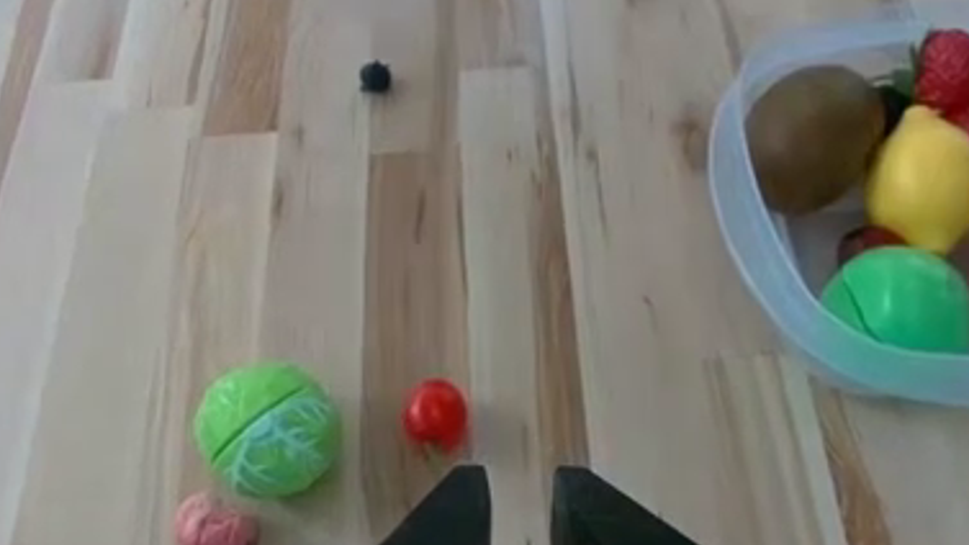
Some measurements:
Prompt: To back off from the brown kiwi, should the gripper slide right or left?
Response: left

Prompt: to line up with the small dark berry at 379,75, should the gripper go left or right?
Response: left

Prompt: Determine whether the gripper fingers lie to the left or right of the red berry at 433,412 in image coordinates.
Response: right

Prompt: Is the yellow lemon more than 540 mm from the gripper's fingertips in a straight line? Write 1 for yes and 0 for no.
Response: 0

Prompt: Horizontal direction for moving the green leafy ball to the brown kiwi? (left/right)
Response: right

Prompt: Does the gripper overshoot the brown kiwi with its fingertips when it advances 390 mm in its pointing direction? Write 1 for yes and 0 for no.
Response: 1

